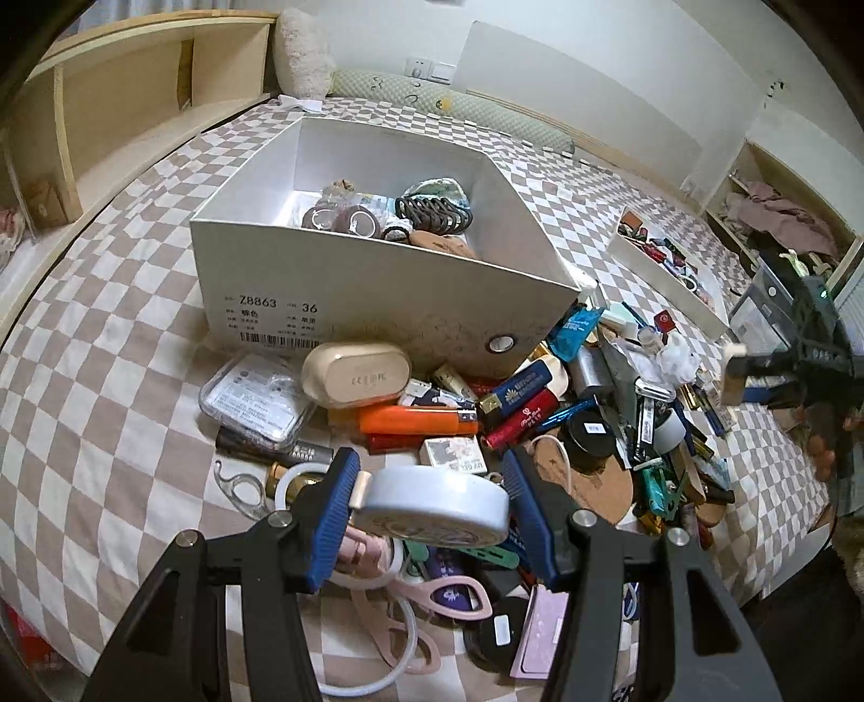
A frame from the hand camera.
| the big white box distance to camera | 20.1 cm |
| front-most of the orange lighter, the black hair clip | The orange lighter |
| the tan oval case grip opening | 4.0 cm |
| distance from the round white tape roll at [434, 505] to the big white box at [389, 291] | 14.4 cm |
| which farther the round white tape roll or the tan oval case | The tan oval case |
